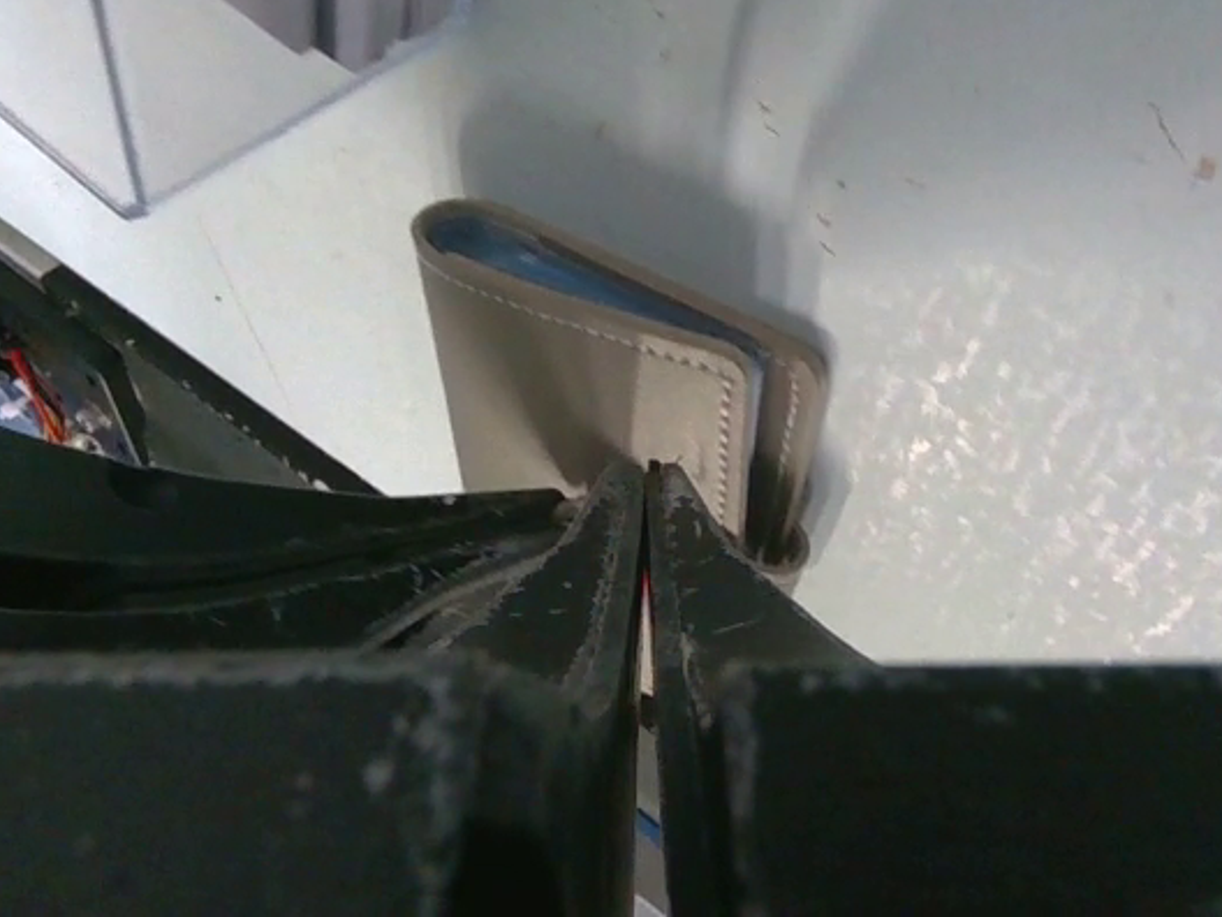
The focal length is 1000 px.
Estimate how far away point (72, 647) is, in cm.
10.2
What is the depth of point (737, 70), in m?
0.138
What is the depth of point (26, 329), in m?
0.380
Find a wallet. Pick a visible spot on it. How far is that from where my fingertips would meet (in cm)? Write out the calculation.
Where the fingertips would meet: pixel (645, 480), depth ~ 14.9 cm
Wallet: pixel (602, 367), depth ~ 16.1 cm
Ahead = object depth - fingertip depth = 16.1 - 14.9 = 1.2 cm
Right of the fingertips ~ -0.7 cm
Down from the fingertips ~ -1.7 cm
Total distance = sqrt(ahead**2 + right**2 + down**2) = sqrt(1.2**2 + (-0.7)**2 + (-1.7)**2) = 2.2 cm
